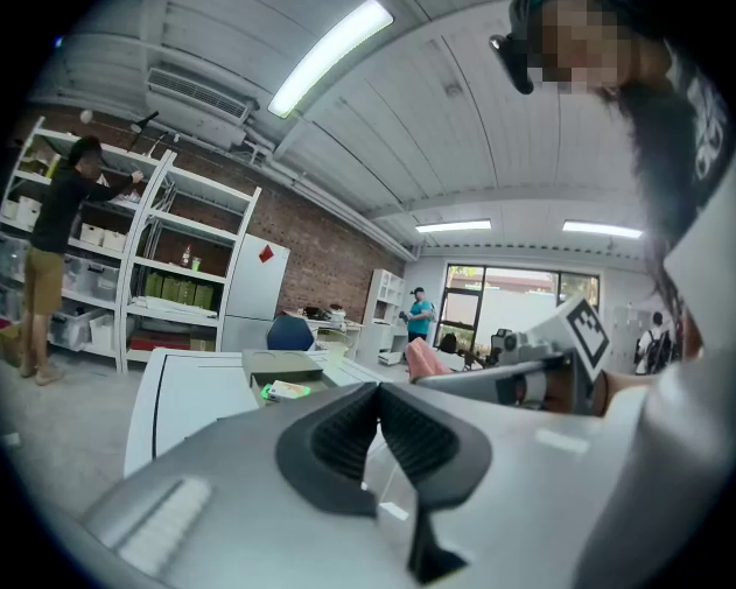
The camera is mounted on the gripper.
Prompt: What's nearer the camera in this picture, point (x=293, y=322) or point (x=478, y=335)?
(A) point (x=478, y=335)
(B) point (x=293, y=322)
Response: B

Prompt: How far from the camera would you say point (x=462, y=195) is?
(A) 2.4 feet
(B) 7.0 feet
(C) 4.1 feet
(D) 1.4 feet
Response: B

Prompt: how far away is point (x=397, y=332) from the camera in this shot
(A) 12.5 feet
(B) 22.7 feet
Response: A

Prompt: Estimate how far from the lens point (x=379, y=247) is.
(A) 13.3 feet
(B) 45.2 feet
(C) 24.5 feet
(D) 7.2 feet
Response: A

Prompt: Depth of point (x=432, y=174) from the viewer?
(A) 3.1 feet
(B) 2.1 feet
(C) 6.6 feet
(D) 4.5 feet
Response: C

